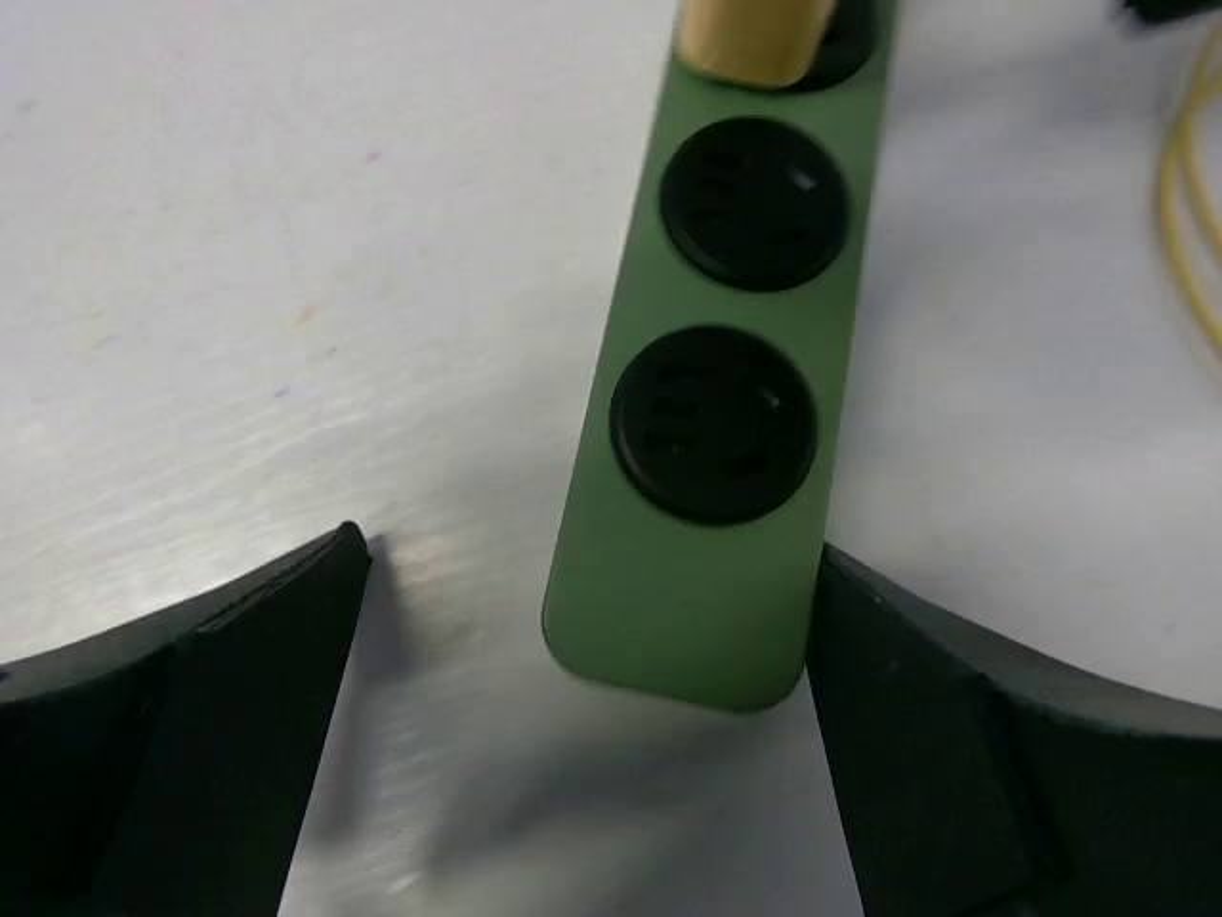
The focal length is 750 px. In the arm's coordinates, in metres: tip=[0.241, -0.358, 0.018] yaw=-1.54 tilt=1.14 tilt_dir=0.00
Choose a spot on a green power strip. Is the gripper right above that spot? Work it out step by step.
Green power strip: pixel (669, 602)
Spot straight below the gripper: (578, 552)
Gap right in the picture ≈ 0.015 m
Gap up in the picture ≈ -0.011 m
Picture right, in the arm's axes = (cos(yaw), sin(yaw)) = (cos(-1.54), sin(-1.54)) = (0.031, -1.000)
Picture up, in the arm's axes = (-sin(yaw), cos(yaw)) = (1.000, 0.031)
Move = gap right × picture right + gap up × picture up = 0.015 × (0.031, -1.000) + (-0.011) × (1.000, 0.031) = (-0.011, -0.015) m
Goal = tip + move = (0.241, -0.358) + (-0.011, -0.015) = (0.230, -0.373) m
Length of the move = √((-0.011)² + (-0.015)²) = 0.019 m
Lined up (within 0.02 m)? 0.019 < 0.02, so yes
